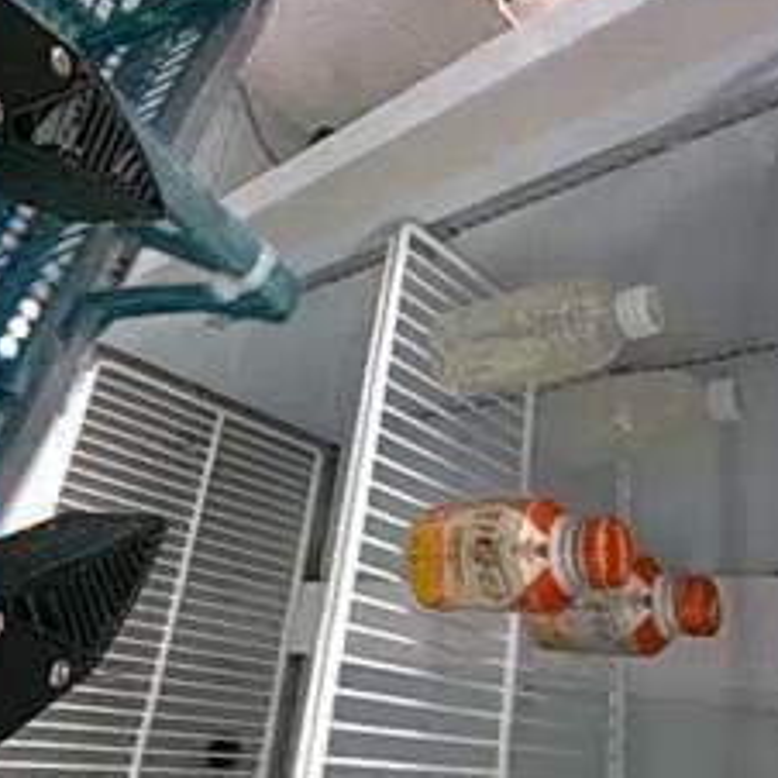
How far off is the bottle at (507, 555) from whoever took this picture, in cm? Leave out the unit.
40.2

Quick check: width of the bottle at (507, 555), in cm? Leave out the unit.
6.1

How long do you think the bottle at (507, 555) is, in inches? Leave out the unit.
5.0

